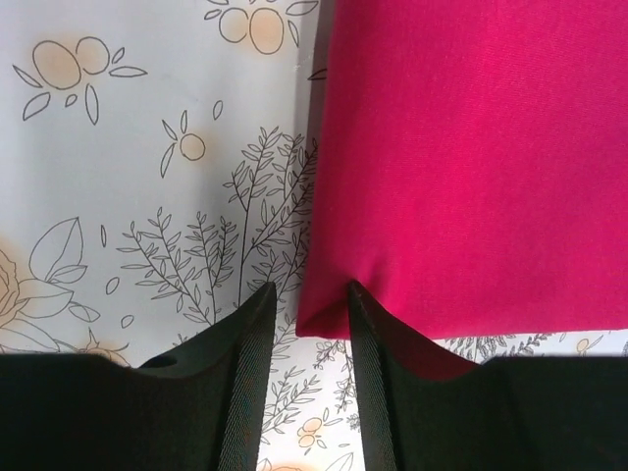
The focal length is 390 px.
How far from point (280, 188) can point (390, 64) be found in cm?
5.4

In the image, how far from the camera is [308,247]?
0.150 meters

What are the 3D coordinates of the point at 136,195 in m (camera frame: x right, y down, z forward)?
(-0.058, -0.015, 0.126)

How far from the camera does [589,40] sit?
0.417ft

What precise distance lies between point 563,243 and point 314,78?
120mm

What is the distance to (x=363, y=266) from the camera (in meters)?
0.141

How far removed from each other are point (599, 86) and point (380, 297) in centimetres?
10.7

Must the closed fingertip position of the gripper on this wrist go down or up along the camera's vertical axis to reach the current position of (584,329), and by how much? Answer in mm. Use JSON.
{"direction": "down", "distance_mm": 23}

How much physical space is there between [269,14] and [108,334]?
0.406 ft

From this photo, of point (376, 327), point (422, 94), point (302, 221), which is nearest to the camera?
point (376, 327)

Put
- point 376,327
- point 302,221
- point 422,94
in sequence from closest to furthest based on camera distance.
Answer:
point 376,327, point 422,94, point 302,221

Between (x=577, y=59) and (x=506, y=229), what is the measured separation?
62mm

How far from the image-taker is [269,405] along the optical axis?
17.5 cm

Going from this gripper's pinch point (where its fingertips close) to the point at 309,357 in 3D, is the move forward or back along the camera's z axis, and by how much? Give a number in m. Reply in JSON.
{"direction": "forward", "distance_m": 0.021}

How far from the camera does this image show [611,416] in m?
0.030

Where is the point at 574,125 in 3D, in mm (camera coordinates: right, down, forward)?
(94, -41, 137)

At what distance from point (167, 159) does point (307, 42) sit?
0.059 metres

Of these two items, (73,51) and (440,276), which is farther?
(440,276)

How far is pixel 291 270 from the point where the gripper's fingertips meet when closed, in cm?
1.1

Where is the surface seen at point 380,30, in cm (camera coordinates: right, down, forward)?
(1.9, -6.1, 11.2)

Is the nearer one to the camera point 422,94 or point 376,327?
point 376,327

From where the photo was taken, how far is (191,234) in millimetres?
136

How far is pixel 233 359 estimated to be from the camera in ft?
0.260

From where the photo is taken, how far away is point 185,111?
12.1 centimetres

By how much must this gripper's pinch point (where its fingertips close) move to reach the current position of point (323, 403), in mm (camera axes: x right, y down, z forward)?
(6, 59, 34)

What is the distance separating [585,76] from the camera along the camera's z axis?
0.430ft
